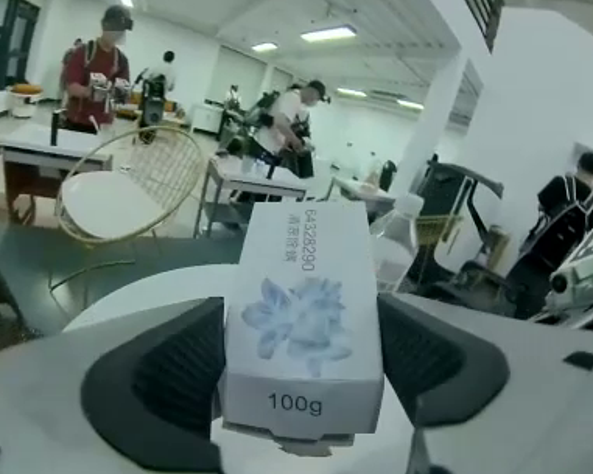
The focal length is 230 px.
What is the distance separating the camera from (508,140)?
2.090 metres

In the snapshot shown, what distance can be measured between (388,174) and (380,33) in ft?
6.959

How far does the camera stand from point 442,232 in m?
1.785

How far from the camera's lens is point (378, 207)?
241.3 cm

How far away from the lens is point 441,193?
1792 millimetres

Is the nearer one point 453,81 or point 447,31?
point 447,31

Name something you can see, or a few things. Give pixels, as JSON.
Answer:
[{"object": "small white carton", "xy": [304, 308]}]

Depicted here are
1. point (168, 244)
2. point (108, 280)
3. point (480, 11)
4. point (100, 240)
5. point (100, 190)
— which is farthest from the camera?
point (480, 11)

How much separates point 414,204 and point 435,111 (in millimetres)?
2661

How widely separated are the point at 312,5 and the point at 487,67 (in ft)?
8.520

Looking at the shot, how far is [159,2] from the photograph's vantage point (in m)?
2.816

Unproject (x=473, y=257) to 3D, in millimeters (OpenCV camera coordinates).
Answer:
(1493, 232, 1756)

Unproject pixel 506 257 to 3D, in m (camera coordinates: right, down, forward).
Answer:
(2.440, 0.356, 2.264)

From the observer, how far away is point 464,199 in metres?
1.672

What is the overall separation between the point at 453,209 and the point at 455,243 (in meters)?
0.289

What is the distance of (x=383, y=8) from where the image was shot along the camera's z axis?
5.988 ft

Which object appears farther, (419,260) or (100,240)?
(419,260)

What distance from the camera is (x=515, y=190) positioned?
6.897 feet
